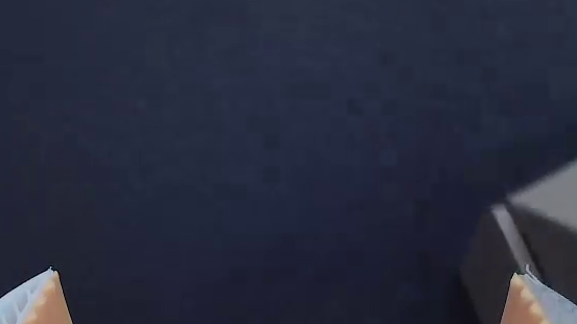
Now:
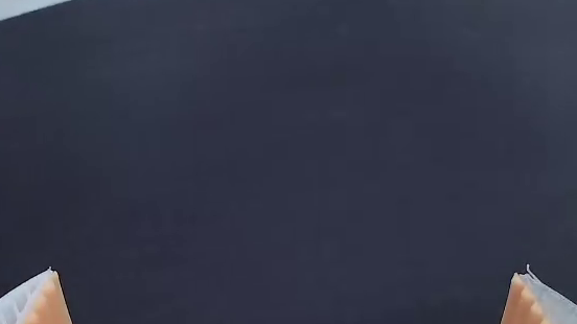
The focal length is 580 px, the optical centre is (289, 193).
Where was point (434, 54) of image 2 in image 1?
out of view
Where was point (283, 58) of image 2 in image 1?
out of view
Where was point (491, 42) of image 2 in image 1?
out of view
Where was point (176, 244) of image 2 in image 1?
out of view
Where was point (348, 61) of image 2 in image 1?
out of view
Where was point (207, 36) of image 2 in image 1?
out of view
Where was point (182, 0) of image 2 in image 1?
out of view
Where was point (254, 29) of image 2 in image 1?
out of view
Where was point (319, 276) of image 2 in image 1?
out of view
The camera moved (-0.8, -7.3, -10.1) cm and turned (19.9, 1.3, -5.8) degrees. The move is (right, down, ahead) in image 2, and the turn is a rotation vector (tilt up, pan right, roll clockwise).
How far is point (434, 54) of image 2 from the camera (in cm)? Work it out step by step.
Match in image 1: out of view, so can't triangulate
Depth ≈ 69.3 cm
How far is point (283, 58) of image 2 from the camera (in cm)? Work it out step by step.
Match in image 1: out of view, so can't triangulate
Depth ≈ 69.2 cm
